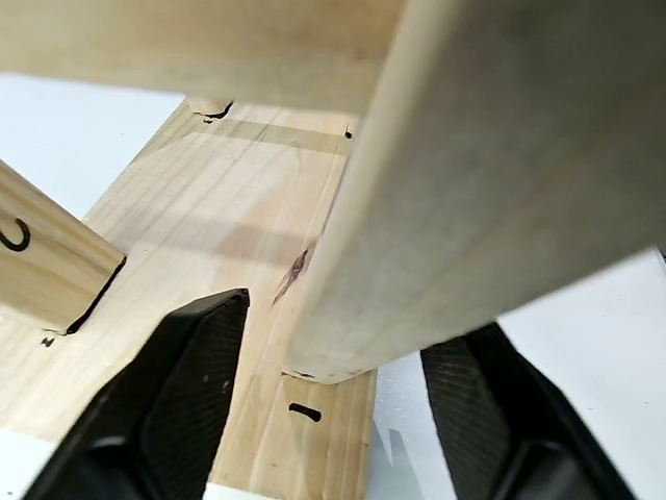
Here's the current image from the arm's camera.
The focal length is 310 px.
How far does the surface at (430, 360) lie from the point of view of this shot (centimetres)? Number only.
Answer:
8
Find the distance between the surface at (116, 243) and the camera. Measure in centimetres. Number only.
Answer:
16
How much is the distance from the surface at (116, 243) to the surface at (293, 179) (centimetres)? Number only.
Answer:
10
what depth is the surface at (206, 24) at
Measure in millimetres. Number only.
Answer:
51
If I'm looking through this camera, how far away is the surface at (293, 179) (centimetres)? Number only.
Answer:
19
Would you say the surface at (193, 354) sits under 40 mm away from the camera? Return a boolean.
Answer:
False
